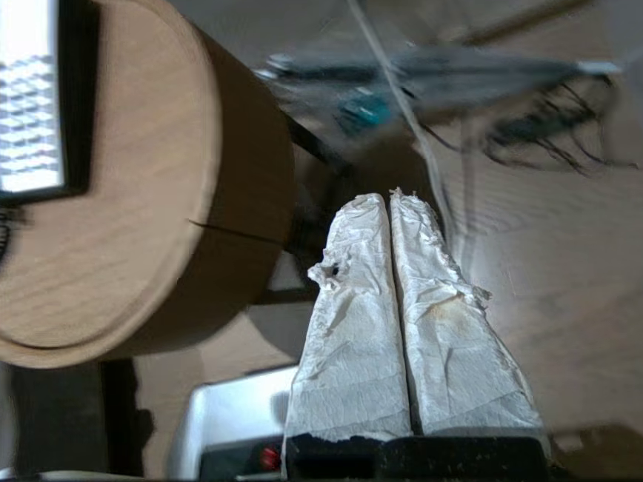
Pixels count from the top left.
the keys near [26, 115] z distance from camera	45.3 cm
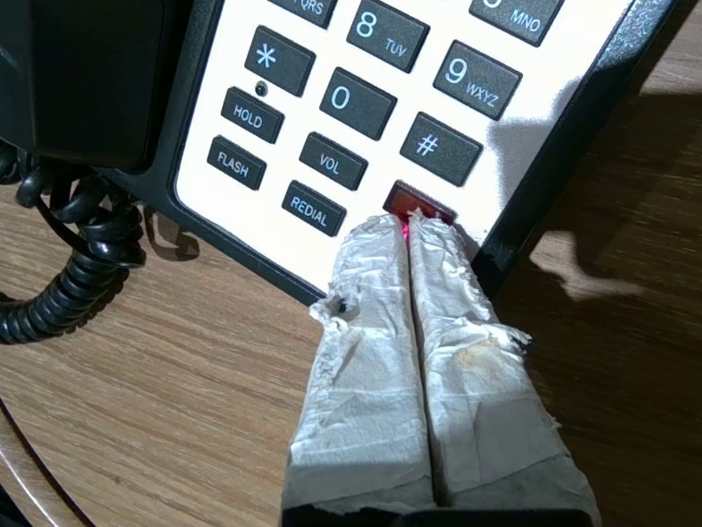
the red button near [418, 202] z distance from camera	11.6 cm
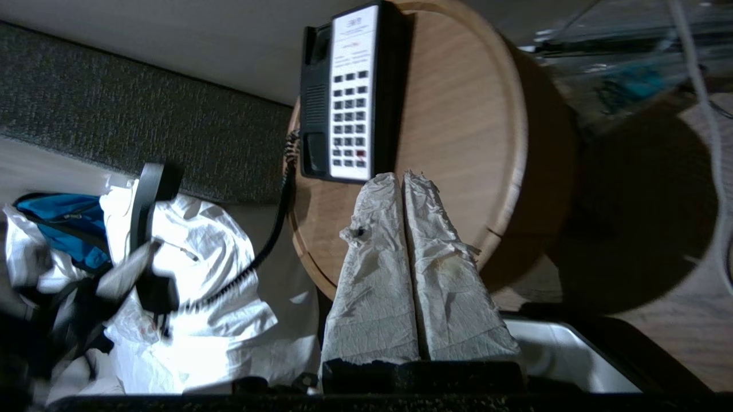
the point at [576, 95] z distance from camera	69.9 cm
